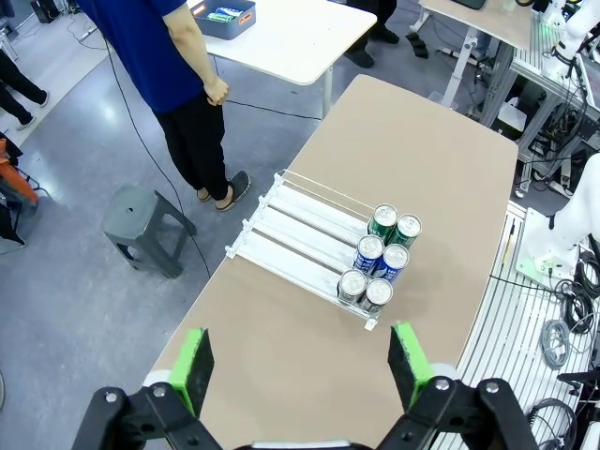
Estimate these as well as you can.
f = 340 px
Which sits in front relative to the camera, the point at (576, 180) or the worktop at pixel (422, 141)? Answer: worktop at pixel (422, 141)
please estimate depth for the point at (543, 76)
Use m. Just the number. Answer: 1.30
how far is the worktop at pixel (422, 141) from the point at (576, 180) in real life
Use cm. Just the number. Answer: 181
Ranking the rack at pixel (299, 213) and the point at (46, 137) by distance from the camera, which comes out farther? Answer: point at (46, 137)
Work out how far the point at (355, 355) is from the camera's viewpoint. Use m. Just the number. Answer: 0.69
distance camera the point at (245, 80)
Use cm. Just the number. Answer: 232
